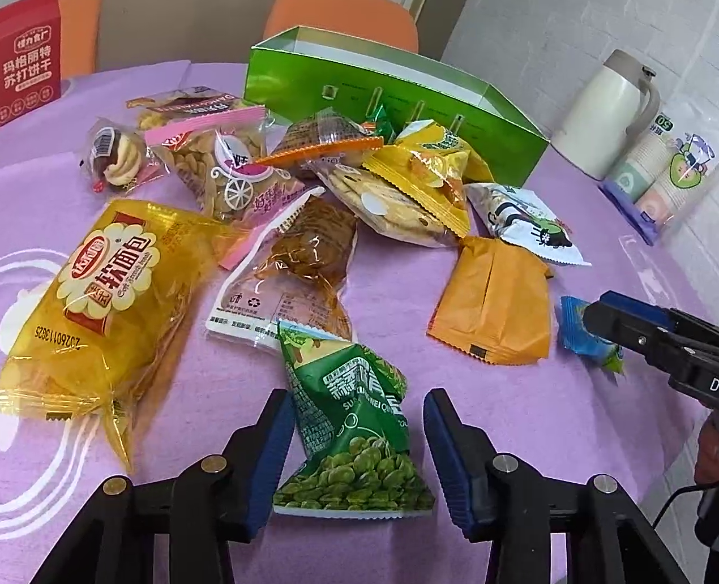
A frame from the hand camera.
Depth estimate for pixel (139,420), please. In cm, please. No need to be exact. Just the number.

10

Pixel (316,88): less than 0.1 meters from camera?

No

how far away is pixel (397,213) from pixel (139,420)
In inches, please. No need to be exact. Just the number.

6

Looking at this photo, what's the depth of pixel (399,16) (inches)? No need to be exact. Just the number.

24

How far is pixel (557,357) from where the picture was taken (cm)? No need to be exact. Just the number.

19

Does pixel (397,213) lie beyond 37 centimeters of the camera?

No

